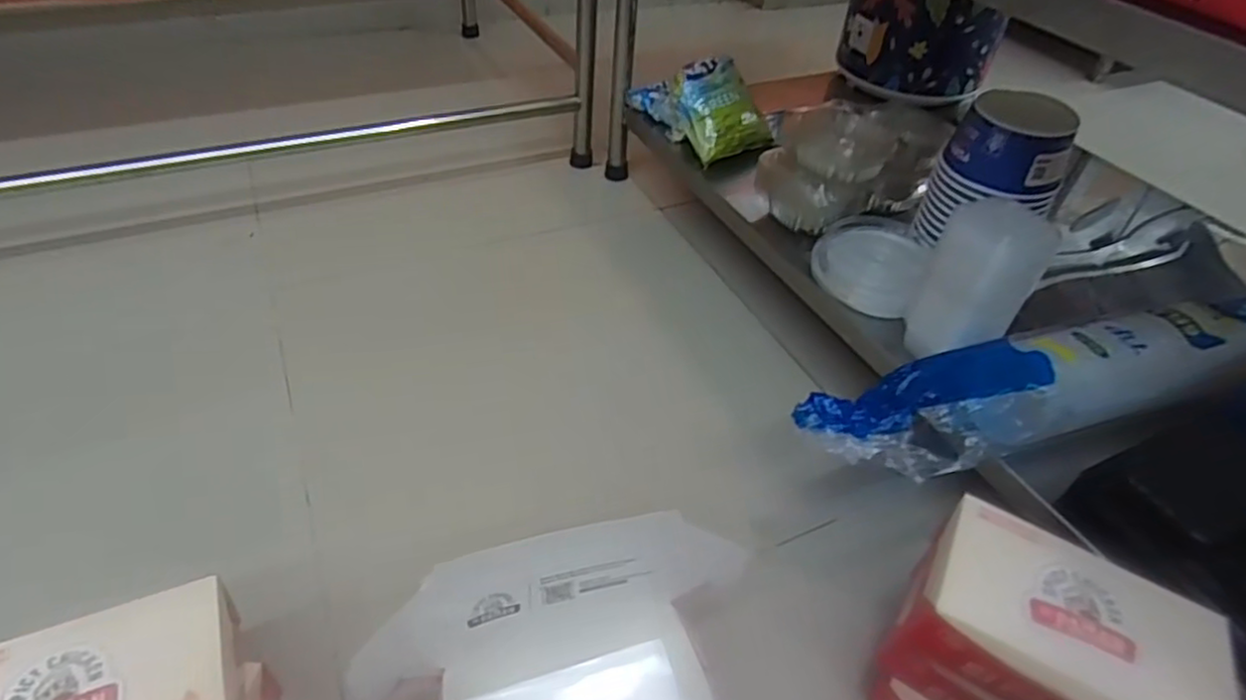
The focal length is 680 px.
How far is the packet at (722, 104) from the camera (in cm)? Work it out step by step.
Edges: (701, 59), (736, 155)
Real size ≈ 14.9 cm
Size in the image = sqrt((736 - 701)^2 + (155 - 59)^2) = 102 px
Distance from the camera = focal length * real size / size in the image = 680 * 14.9 / 102 = 99.3 cm
